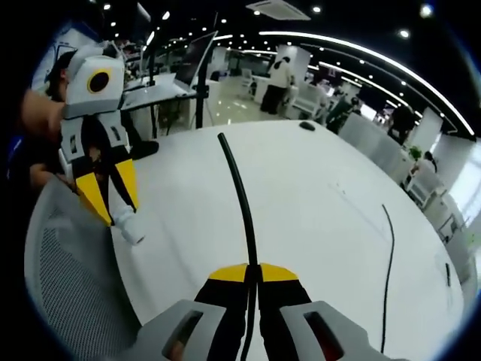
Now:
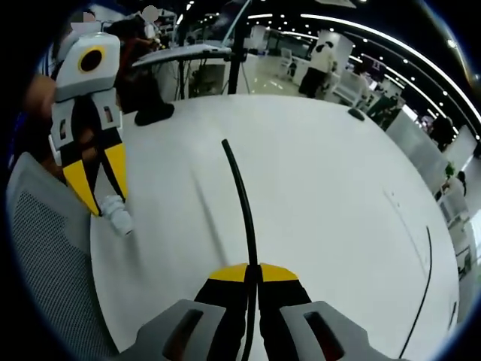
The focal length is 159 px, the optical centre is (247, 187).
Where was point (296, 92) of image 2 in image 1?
[258, 110]
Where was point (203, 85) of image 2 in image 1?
[171, 114]
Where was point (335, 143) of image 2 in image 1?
[283, 155]
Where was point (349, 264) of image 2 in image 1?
[297, 233]
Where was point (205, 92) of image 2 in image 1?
[175, 121]
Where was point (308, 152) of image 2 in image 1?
[259, 166]
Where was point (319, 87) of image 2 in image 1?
[279, 102]
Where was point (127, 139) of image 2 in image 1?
hidden
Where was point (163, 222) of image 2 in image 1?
[168, 220]
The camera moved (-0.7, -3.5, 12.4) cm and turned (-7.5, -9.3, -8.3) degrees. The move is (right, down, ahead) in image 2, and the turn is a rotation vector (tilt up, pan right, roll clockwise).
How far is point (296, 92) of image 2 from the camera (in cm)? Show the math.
Same point in image 1: (258, 110)
Lens distortion: too large to triangulate
Depth ≈ 295.5 cm
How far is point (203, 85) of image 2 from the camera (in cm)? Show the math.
Same point in image 1: (171, 114)
Lens distortion: too large to triangulate
Depth ≈ 190.4 cm
